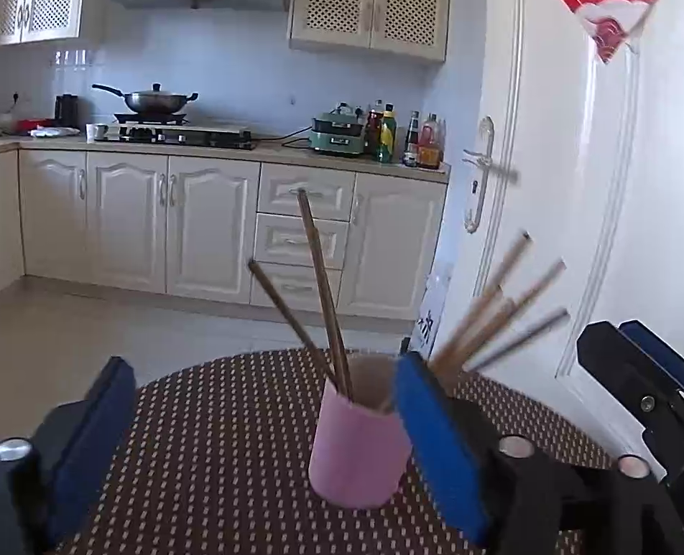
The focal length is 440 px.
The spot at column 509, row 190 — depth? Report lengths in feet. 2.8 ft
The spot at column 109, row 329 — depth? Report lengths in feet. 5.7 ft
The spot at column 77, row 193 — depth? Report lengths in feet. 5.8 ft
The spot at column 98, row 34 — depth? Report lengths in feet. 6.2 ft
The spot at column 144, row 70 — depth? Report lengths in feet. 6.7 ft
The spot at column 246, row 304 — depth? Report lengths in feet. 6.7 ft
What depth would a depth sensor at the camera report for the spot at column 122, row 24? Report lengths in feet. 6.4 ft
